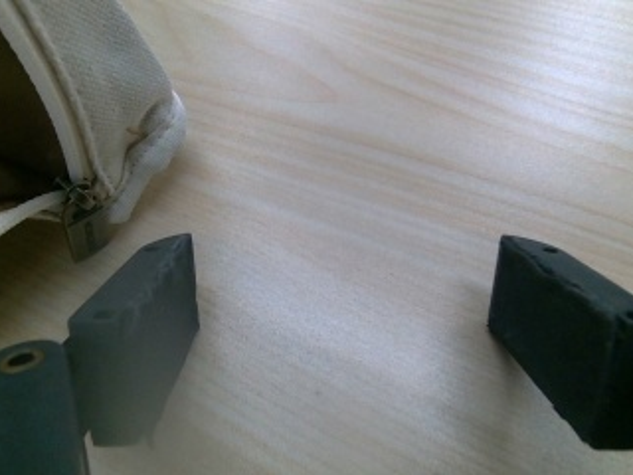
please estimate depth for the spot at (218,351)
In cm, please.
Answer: 10.4cm
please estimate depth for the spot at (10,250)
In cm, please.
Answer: 11.5cm
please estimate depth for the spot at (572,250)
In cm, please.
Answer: 12.1cm
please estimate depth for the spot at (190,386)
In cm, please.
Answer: 10.0cm
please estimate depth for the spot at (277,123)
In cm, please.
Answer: 14.0cm
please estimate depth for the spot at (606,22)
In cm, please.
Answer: 16.9cm
